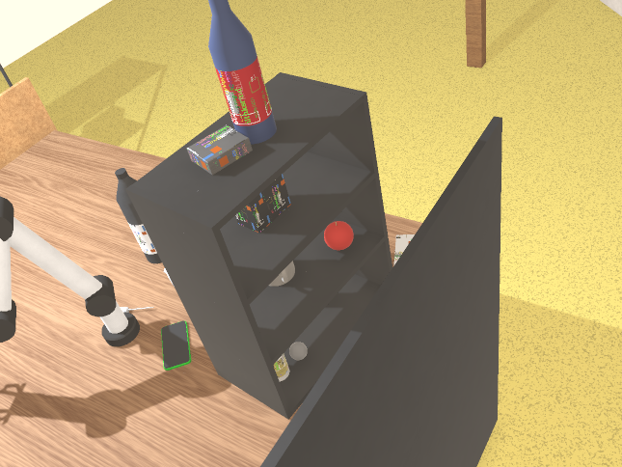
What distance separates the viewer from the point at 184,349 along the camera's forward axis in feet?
5.202

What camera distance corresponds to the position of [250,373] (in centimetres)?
135.6

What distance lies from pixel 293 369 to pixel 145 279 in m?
0.593

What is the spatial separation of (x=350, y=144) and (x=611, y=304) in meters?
1.726

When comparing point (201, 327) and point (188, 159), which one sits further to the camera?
point (201, 327)

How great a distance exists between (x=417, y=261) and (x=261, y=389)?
0.462 meters

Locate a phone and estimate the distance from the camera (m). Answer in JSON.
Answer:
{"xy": [175, 345], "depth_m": 1.601}

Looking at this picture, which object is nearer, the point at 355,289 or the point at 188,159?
the point at 188,159

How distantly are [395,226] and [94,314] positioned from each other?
2.756 ft

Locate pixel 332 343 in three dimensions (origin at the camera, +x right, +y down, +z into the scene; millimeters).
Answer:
(51, 265, 1502)

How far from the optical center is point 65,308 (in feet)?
5.894

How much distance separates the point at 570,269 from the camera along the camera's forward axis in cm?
271.0

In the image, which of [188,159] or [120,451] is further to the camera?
[120,451]

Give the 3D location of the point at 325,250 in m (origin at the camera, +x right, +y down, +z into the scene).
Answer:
(0.034, 0.040, 1.470)

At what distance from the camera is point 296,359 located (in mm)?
1468

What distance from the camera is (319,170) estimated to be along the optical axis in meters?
1.386

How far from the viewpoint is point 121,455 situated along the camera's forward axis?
1.404 meters

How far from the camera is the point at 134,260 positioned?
6.215 feet

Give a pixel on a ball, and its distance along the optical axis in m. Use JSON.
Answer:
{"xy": [298, 350], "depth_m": 1.459}

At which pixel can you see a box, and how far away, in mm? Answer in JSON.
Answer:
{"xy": [219, 150], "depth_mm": 1119}
